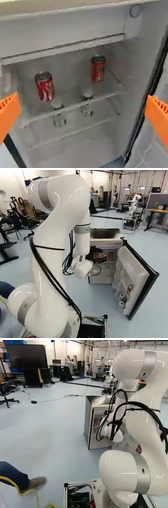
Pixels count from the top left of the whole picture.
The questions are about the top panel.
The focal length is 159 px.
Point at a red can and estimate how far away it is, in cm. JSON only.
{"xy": [43, 86], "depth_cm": 54.0}
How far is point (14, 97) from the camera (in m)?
0.17
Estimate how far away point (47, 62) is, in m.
0.73
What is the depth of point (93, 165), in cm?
76.8
